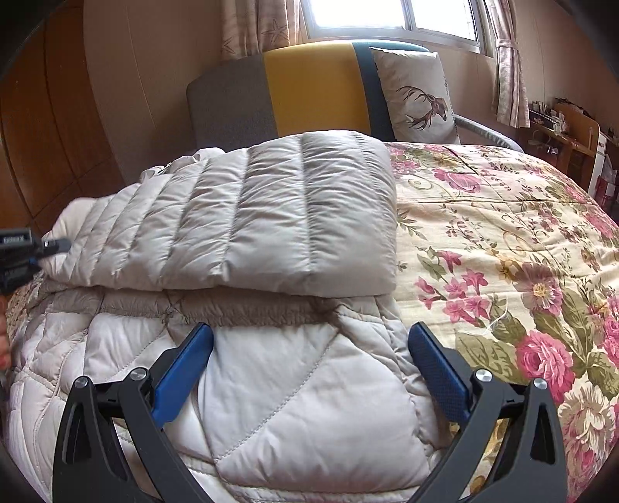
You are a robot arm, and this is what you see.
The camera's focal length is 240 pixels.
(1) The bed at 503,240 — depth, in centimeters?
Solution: 16.2
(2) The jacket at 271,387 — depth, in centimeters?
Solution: 9.6
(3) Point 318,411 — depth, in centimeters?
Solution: 8.3
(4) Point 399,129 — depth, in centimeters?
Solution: 77.5
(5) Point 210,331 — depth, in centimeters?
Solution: 11.1
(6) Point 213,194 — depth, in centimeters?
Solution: 14.1
